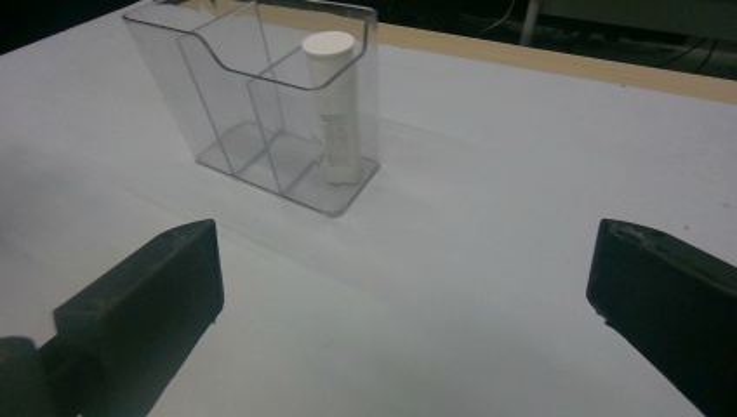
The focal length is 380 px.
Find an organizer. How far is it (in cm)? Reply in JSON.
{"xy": [195, 39], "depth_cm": 18.1}
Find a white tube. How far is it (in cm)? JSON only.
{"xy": [325, 46], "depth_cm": 19.4}
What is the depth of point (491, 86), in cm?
32.2
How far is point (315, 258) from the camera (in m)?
0.208
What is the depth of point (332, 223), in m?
0.225
